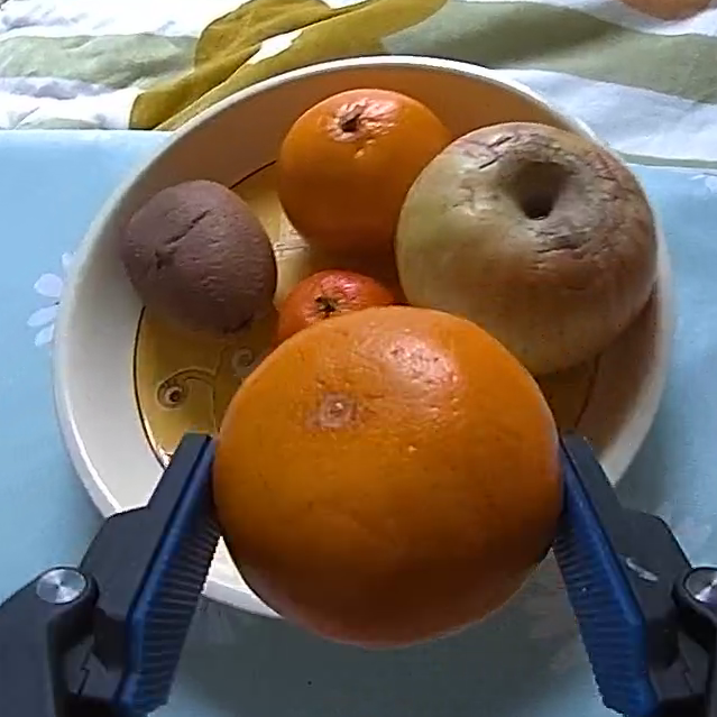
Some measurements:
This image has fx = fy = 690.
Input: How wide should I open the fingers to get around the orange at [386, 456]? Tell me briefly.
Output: 5.2 cm
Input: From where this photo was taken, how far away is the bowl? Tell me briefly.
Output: About 23.0 cm from the camera.
